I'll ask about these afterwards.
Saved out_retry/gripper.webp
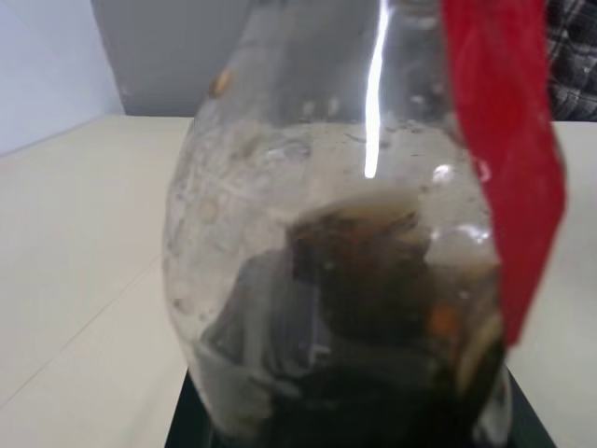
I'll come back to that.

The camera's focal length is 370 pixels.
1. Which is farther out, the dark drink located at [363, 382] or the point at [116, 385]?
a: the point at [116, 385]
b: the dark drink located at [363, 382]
a
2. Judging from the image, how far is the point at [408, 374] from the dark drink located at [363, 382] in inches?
0.4 inches
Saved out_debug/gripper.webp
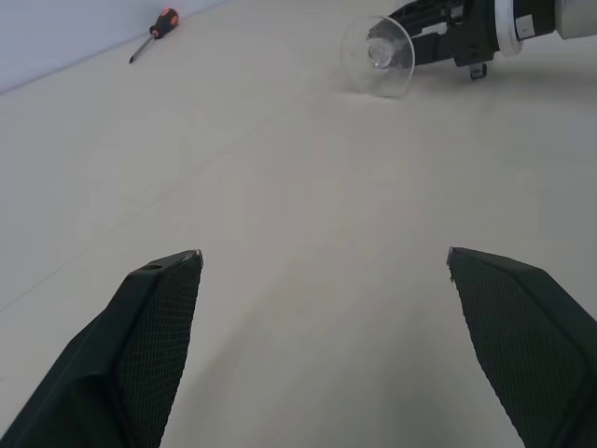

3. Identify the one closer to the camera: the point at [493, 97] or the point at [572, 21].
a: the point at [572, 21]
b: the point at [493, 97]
a
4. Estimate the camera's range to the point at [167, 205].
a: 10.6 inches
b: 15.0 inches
a
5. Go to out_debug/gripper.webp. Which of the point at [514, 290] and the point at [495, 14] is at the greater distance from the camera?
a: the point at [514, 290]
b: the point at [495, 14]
b
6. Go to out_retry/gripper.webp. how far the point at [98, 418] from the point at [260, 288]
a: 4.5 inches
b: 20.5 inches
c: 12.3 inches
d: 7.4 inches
a
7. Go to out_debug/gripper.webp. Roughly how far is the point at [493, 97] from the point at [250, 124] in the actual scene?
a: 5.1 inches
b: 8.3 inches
b
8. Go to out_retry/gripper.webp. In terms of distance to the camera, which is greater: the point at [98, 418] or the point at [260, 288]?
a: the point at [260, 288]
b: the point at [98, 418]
b
